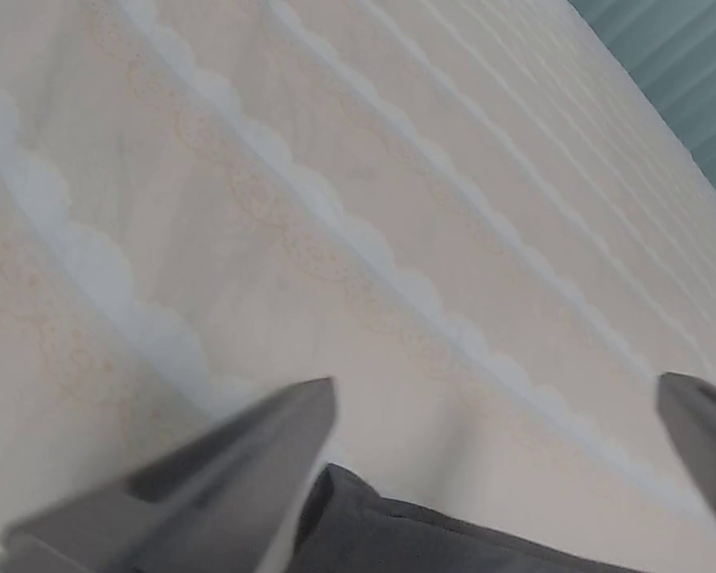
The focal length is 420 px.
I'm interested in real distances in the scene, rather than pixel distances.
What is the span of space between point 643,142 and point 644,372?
457 mm

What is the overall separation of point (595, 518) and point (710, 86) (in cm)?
143.5

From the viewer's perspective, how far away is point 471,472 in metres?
0.152

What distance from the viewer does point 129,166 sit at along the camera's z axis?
0.129m

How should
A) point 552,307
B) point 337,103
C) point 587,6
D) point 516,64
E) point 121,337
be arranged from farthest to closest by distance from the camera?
point 587,6 → point 516,64 → point 552,307 → point 337,103 → point 121,337

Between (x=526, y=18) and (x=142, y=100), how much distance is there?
0.505 metres

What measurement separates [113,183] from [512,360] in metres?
0.169

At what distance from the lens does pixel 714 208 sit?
67.0 cm

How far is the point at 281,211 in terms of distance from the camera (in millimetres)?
154

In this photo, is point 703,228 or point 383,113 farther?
point 703,228

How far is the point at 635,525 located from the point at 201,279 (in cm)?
22.7

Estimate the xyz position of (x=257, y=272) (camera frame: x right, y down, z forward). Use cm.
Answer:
(-3.3, -0.4, 14.1)

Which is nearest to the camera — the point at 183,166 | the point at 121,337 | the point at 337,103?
the point at 121,337

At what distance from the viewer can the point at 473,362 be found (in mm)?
173

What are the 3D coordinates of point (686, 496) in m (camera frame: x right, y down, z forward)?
(0.192, 0.150, 0.207)

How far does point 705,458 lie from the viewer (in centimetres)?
6.6

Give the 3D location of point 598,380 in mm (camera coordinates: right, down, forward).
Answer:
(129, 59, 210)

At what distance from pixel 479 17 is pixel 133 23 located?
33.1 centimetres

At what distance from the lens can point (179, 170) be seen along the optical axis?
138 mm

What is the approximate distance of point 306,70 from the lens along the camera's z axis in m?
0.186

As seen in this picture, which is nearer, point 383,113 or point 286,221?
point 286,221

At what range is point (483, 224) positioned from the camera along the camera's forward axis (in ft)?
0.693

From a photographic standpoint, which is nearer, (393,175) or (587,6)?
(393,175)
